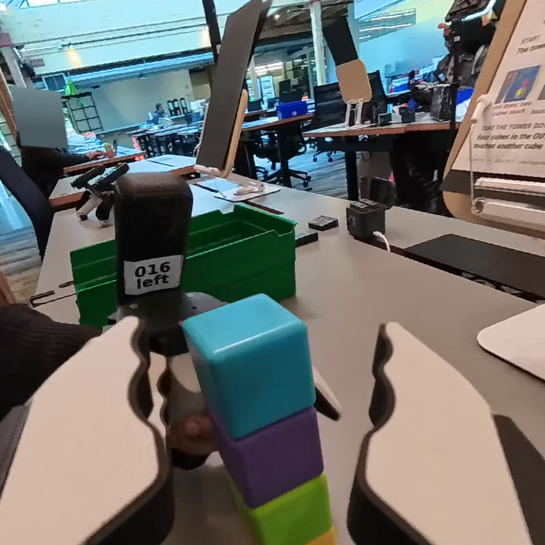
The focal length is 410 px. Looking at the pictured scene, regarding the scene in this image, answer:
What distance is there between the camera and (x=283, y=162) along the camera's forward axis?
15.594 ft

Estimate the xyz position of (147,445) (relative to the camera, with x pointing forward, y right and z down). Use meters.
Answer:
(0.075, -0.025, 0.034)

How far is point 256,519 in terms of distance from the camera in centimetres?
17.3

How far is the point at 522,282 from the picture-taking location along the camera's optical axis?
1.678ft

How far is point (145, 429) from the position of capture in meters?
0.08

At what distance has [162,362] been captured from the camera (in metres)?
0.22

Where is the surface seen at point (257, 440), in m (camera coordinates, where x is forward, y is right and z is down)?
(0.161, -0.006, 0.071)

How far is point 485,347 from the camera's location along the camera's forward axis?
0.39 m

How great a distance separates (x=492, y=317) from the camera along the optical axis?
1.471 ft

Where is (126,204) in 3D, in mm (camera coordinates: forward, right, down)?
(239, -83, -35)

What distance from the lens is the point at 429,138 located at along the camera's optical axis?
233.3 cm

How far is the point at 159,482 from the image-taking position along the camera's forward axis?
0.219 ft
